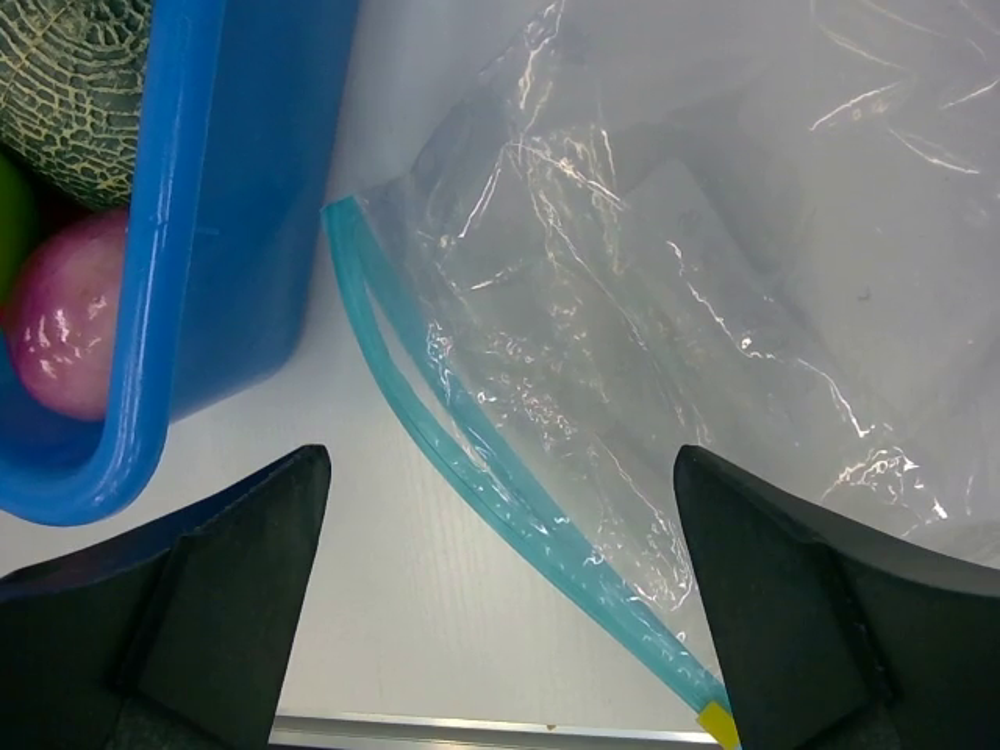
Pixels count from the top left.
After a vertical flip of this frame, where would the blue bin seen at column 244, row 74 appear: left or right?
A. right
B. left
B. left
In the camera's view, shifting the gripper which way, left or right, would narrow the sideways gap to the netted melon seen at column 71, row 53?
A. left
B. right
A. left
